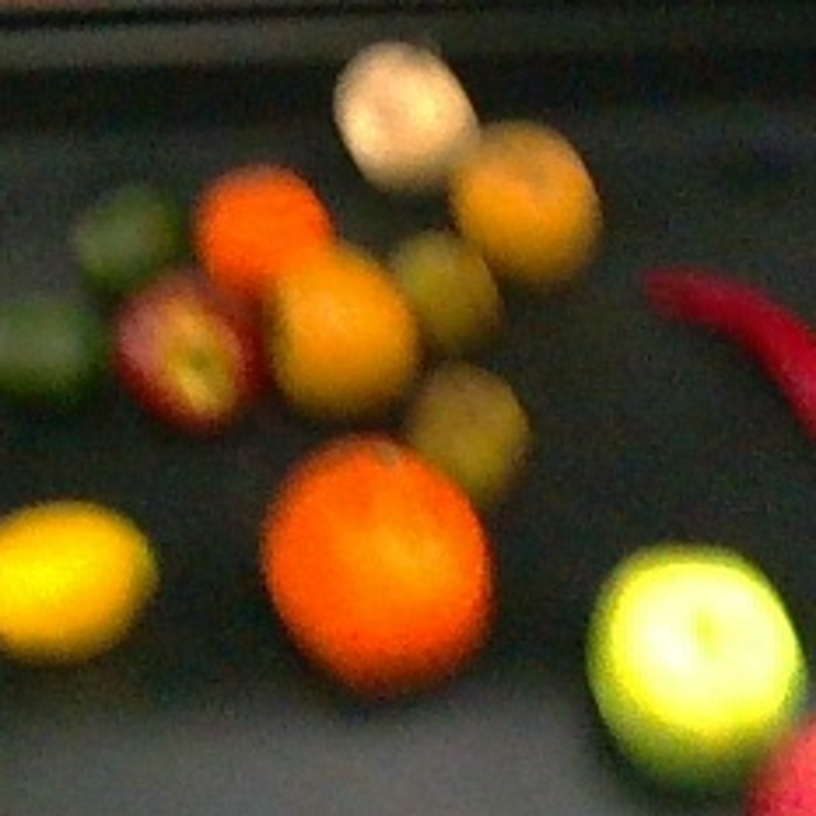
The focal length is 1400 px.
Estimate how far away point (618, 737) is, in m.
0.583
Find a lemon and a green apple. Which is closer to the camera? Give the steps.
Lemon: at (57, 576), depth ≈ 61.6 cm
Green apple: at (695, 646), depth ≈ 56.0 cm
Comparison: 56.0 < 61.6
Closer: green apple
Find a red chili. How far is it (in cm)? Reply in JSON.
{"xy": [772, 330], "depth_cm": 80.1}
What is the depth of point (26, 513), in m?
0.709
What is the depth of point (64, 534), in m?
0.631
